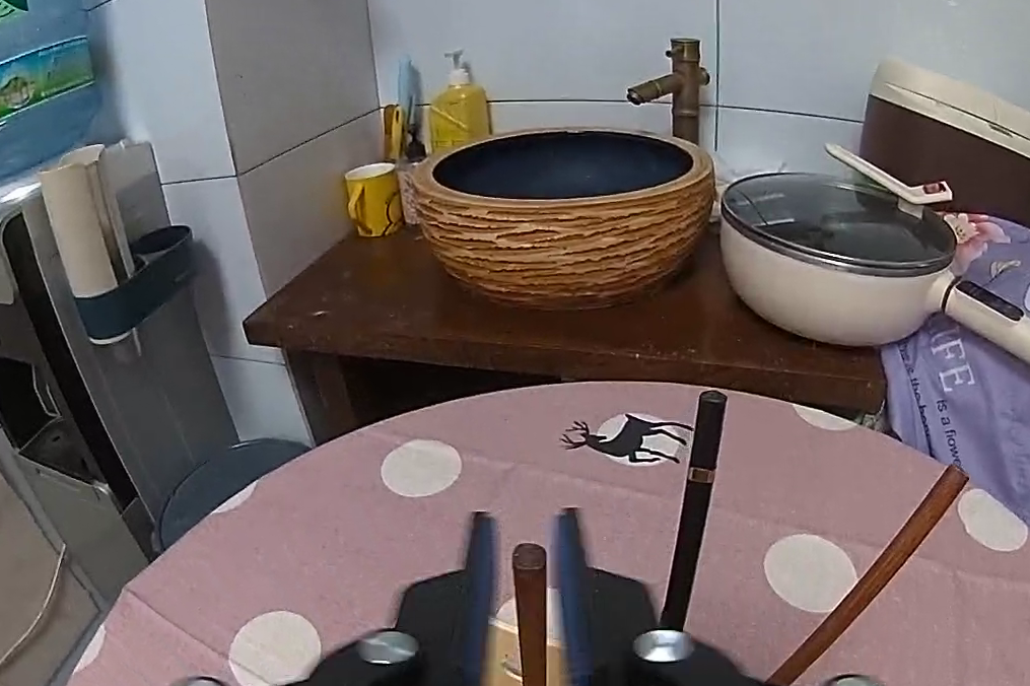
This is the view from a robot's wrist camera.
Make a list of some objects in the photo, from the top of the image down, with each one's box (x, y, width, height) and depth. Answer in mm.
bronze faucet: [626, 39, 84, 105], 811 mm
yellow soap bottle: [428, 50, 64, 103], 950 mm
round woven sink basin: [415, 129, 299, 179], 624 mm
yellow mug: [344, 162, 60, 75], 953 mm
wooden chopstick: [767, 466, 201, 220], 143 mm

